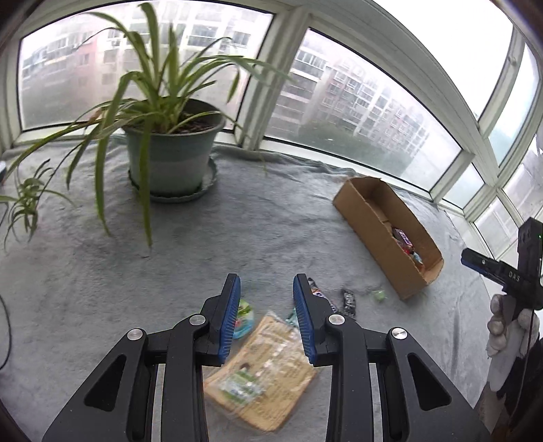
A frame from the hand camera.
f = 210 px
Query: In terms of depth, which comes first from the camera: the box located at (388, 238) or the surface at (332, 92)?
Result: The box located at (388, 238)
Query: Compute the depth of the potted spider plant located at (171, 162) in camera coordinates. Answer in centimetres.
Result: 22.9 cm
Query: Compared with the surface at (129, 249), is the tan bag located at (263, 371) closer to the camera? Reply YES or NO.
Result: YES
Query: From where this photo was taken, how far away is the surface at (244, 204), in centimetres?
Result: 33.1 cm
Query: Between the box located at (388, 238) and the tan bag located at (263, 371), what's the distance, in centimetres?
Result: 28.5 cm
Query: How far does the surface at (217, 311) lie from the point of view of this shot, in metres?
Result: 0.081 m
